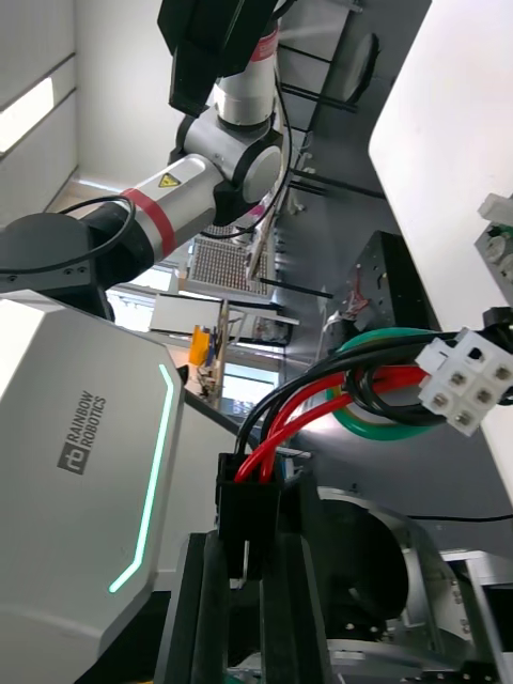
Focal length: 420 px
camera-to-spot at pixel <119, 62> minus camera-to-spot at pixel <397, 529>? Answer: 392.4 cm.
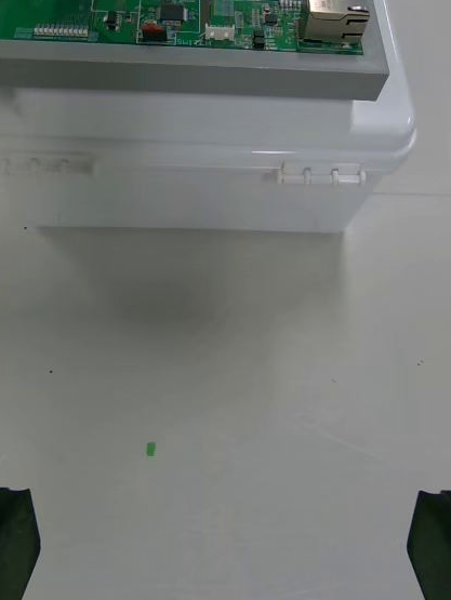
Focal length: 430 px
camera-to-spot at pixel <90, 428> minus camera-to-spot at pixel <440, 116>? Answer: -11.6 cm.
